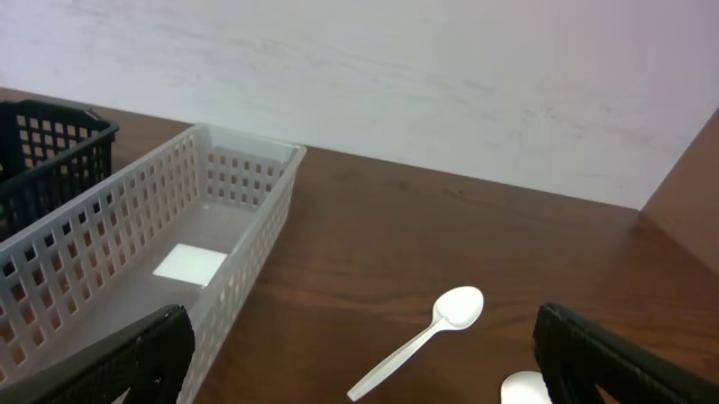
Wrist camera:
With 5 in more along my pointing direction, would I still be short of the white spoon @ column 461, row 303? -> yes
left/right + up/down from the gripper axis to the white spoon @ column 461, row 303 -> Move 3.8 in right and 6.3 in down.
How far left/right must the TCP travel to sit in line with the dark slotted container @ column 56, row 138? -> I'd say 12.0 in left.
